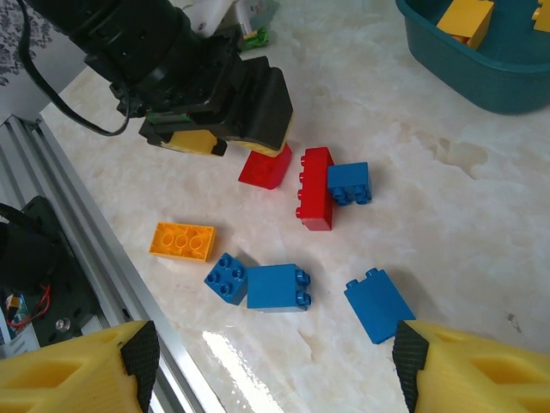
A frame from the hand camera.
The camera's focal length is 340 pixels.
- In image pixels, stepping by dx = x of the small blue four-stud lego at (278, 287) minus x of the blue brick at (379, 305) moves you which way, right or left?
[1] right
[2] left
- [2]
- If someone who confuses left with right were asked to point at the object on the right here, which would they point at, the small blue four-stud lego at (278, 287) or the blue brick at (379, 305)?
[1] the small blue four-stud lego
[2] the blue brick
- [1]
